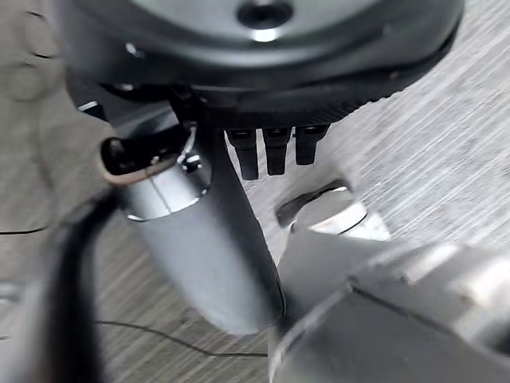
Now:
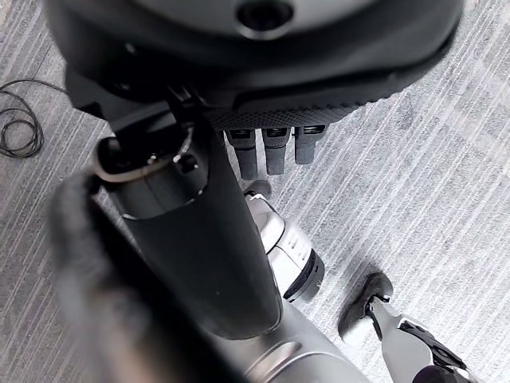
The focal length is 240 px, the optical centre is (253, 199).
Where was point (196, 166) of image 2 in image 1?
on the gripper
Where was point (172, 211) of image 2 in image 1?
on the gripper
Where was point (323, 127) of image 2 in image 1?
on the gripper
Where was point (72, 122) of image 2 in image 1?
hidden
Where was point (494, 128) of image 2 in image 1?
out of view
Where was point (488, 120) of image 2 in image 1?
out of view
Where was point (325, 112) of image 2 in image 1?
on the gripper
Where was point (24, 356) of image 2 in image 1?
hidden
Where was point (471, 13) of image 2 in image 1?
out of view
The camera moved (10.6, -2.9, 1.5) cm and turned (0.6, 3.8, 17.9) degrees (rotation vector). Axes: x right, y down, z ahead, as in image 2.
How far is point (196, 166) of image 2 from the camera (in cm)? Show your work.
In image 1: it moves with the camera, so can't triangulate
Estimated depth ~ 6.2 cm
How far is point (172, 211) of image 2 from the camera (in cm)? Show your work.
In image 1: it moves with the camera, so can't triangulate
Estimated depth ~ 6.4 cm
